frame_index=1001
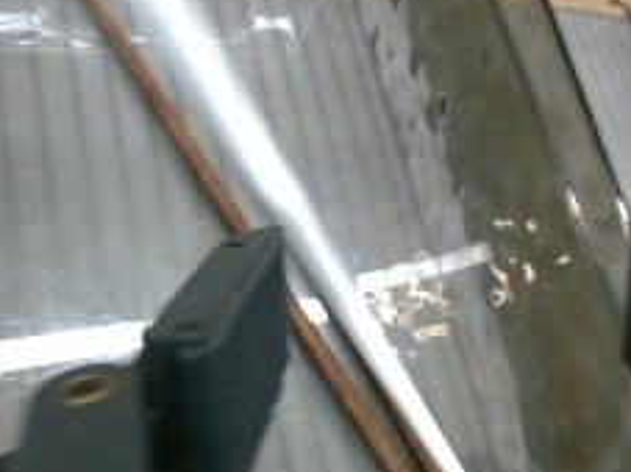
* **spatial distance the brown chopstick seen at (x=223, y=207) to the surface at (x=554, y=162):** 0.103 m
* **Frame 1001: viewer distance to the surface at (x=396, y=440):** 0.190 m
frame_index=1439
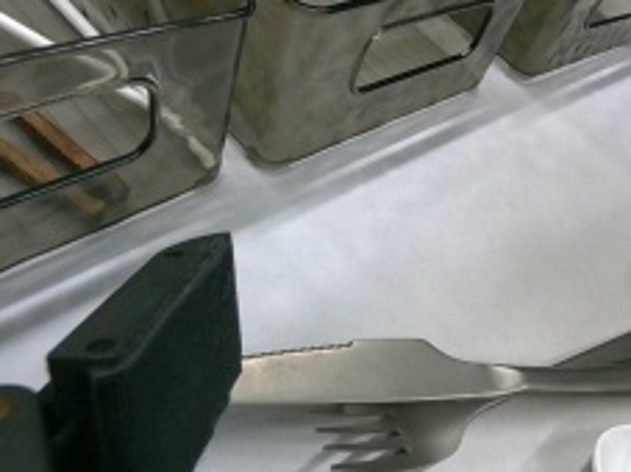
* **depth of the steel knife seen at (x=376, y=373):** 0.184 m
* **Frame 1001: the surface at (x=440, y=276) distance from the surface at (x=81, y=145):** 0.125 m
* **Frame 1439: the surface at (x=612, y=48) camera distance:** 0.389 m
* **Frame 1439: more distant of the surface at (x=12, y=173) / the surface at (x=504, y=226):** the surface at (x=504, y=226)
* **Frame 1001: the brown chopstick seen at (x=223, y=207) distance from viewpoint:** 0.199 m
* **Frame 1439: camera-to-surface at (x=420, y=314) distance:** 0.222 m
